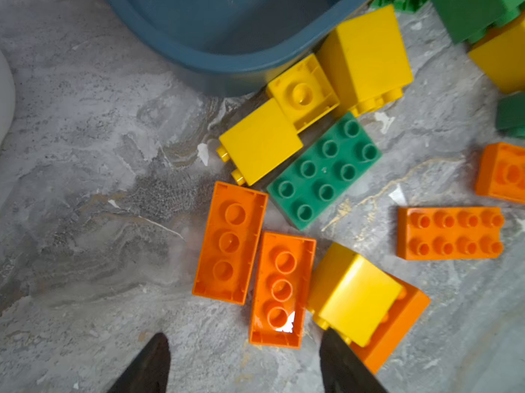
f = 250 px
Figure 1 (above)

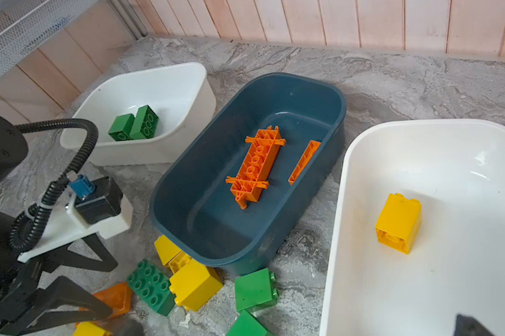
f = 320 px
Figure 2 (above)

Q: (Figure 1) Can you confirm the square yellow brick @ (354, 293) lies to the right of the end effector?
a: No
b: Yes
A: b
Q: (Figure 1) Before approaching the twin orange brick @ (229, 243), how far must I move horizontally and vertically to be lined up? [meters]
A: 0.007 m left, 0.000 m up
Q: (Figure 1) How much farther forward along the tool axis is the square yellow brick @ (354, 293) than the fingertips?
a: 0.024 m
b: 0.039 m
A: b
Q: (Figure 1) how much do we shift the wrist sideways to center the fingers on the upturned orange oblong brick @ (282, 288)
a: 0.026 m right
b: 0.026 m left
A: a
